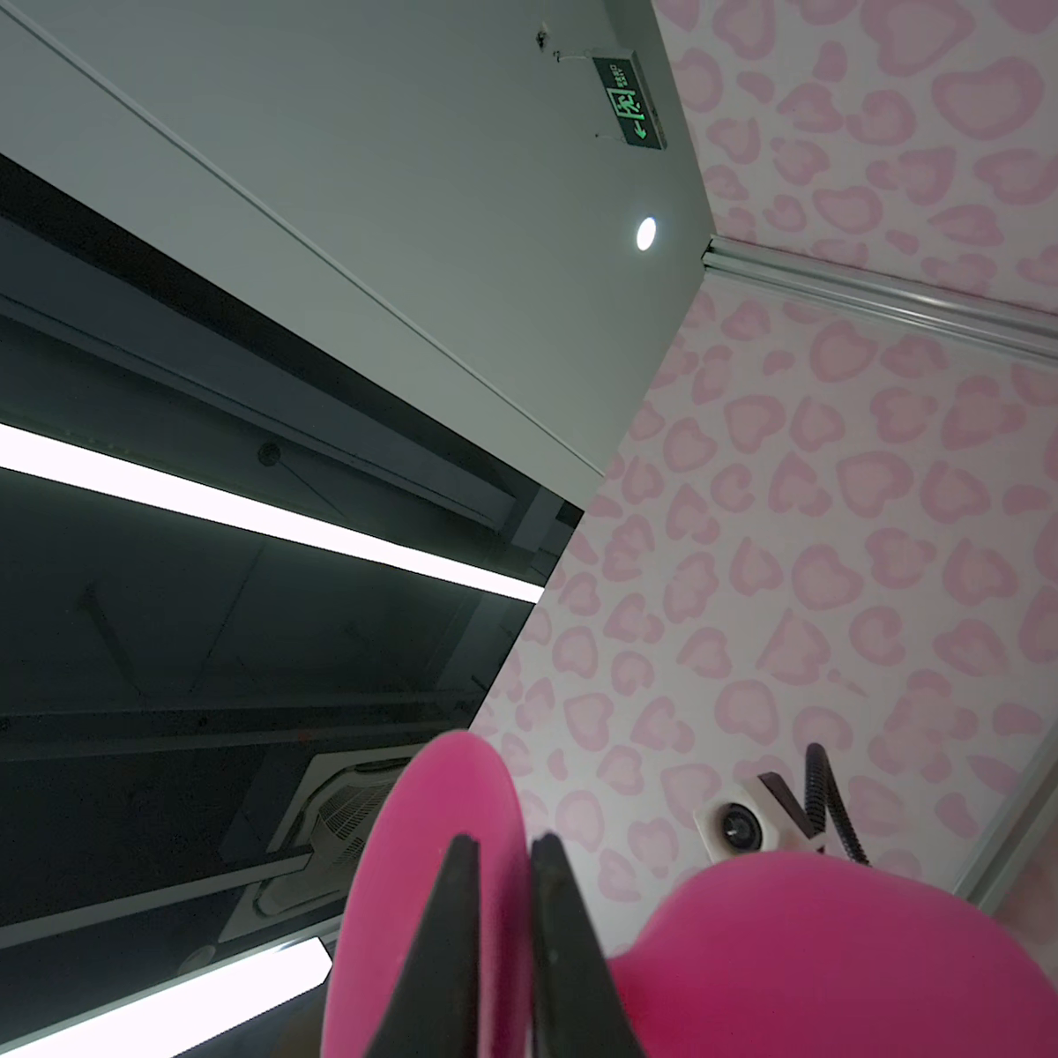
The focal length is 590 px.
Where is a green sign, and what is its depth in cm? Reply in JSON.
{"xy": [622, 82], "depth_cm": 174.3}
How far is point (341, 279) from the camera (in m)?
1.644
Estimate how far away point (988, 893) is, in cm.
53.2
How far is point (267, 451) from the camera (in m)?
2.493
